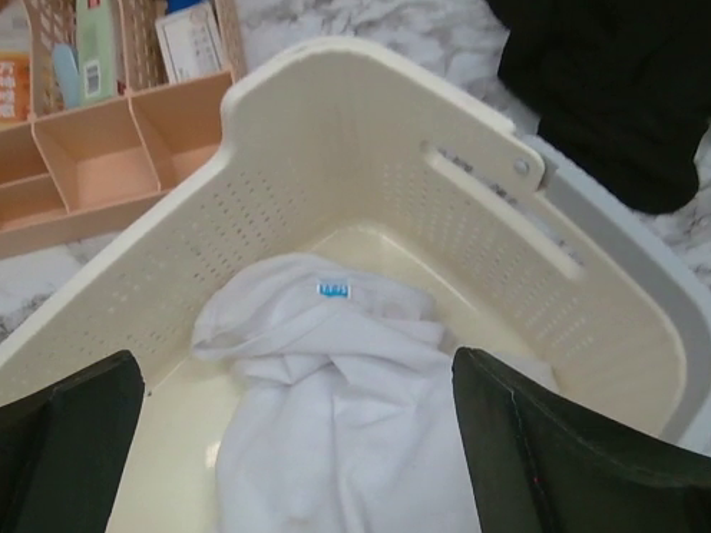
What's the depth to the crumpled white t-shirt seen at (333, 470) (inches)?
13.9

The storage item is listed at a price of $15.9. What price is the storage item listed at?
The storage item is listed at $15.9.

what depth is the spot at pixel (407, 30) at
Use inches.
21.3

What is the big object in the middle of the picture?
A plastic laundry basket

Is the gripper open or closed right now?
It is open

camera to the spot at pixel (578, 156) distance pls
Use inches.
18.3

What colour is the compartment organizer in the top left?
It is a pinkish peach colour.

